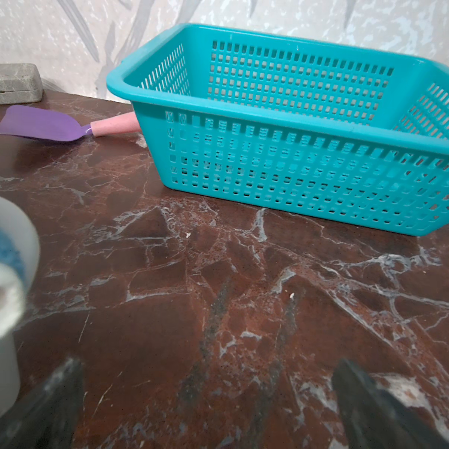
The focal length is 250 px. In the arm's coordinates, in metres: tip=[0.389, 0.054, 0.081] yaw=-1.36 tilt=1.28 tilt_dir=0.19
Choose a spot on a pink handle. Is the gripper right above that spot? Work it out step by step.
Pink handle: at (123, 124)
Spot straight below the gripper: (192, 418)
Gap right in the image ≈ -0.100 m
Gap up in the image ≈ 0.296 m
Image right, in the arm's axes = (cos(yaw), sin(yaw)) = (cos(-1.36), sin(-1.36)) = (0.209, -0.978)
Image up, in the arm's axes = (-sin(yaw), cos(yaw)) = (0.978, 0.209)
Move = gap right × image right + gap up × image up = -0.100 × (0.209, -0.978) + 0.296 × (0.978, 0.209) = (0.269, 0.160) m
Goal = tip + move = (0.389, 0.054) + (0.269, 0.160) = (0.658, 0.214) m
Length of the move = √(0.269² + 0.160²) = 0.313 m
Lined up (within 0.02 m)? 0.313 ≥ 0.02, so no
